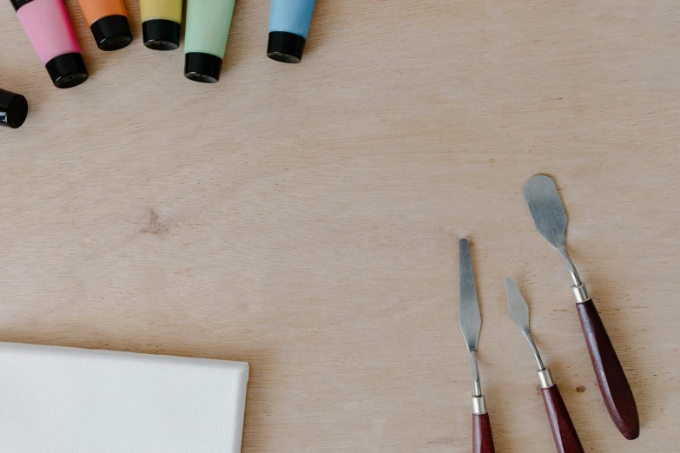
Query: What's the real length of the dark red wooden handle located at (609,372), longest dimension in cm?
Result: The overall length of the dark red wooden handle located at (609,372) works out to 9.6 cm.
Query: Work out how long the metal blade located at (467,298) is. In cm, please.
Result: The actual length of the metal blade located at (467,298) is close to 7.8 cm.
Query: How wide does the hand have to open to take the dark red wooden handle located at (609,372) in cm?
Result: In reality, the dark red wooden handle located at (609,372) is 1.8 cm wide.
